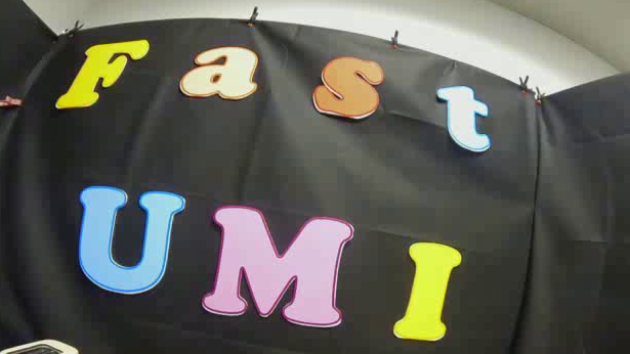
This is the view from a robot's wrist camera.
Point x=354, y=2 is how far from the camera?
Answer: 1.121 m
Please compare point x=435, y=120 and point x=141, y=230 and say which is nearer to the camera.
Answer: point x=141, y=230
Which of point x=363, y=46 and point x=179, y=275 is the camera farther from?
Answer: point x=363, y=46
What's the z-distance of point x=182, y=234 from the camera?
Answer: 0.788 m
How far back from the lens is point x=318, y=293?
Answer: 0.769 m
